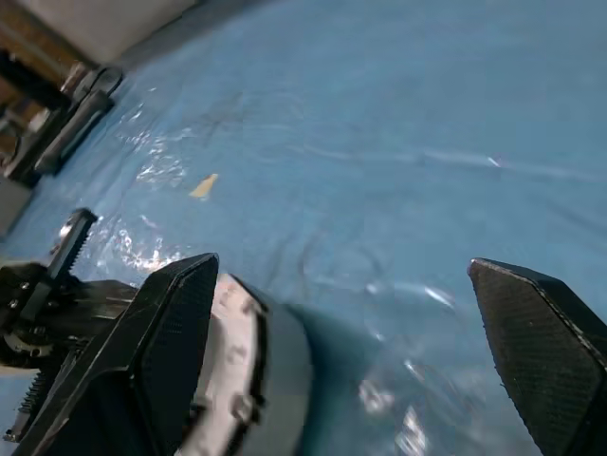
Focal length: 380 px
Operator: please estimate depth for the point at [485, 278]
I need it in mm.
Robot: Depth: 94 millimetres.
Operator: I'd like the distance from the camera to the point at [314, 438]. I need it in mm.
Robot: Roughly 139 millimetres.
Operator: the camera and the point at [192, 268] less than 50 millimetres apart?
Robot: No.
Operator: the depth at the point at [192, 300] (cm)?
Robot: The camera is 8.2 centimetres from the point at [192, 300].
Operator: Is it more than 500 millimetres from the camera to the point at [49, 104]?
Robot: Yes.
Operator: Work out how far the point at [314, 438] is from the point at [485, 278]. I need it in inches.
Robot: Around 3.5 inches.
